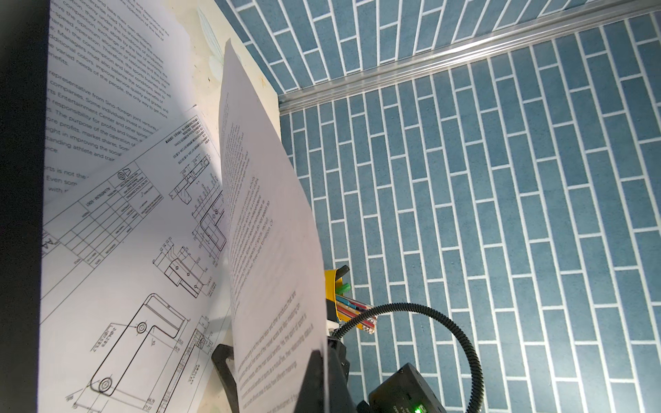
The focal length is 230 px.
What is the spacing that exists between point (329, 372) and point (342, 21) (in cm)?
56.3

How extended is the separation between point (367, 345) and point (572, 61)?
73.5cm

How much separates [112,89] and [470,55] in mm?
678

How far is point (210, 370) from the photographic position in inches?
10.36

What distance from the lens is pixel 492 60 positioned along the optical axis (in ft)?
1.76

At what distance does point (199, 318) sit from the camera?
0.844 ft

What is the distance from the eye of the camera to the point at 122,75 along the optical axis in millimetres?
207

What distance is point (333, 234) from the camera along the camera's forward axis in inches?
23.52

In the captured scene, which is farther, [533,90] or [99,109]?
[533,90]

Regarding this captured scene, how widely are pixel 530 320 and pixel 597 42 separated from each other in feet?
1.84

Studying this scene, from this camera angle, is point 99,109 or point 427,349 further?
point 427,349

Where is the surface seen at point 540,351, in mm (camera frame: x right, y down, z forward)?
(444, 240, 466)

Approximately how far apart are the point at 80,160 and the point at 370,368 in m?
0.60

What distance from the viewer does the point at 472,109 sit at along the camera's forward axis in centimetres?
53.8

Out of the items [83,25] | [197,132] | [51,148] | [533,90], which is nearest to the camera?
[51,148]

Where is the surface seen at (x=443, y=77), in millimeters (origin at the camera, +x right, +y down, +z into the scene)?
(297, -334, 561)

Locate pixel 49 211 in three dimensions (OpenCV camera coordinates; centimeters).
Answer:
(-17.6, -0.8, 14.9)

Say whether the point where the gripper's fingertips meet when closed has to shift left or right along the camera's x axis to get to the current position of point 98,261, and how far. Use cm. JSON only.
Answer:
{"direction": "left", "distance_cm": 16.5}

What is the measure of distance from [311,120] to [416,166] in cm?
30.7

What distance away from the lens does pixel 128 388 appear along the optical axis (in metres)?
0.18

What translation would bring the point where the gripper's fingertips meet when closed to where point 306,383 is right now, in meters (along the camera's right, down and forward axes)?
(-0.004, -0.004, -0.021)

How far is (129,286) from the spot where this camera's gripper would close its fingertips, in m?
0.18

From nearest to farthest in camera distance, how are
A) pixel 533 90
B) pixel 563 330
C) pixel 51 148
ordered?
pixel 51 148 < pixel 563 330 < pixel 533 90

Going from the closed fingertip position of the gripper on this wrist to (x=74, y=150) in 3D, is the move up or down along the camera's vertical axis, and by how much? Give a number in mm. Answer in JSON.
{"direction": "up", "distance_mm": 101}

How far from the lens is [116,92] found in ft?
0.66

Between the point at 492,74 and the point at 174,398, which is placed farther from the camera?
the point at 492,74

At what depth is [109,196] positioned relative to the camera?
0.18m
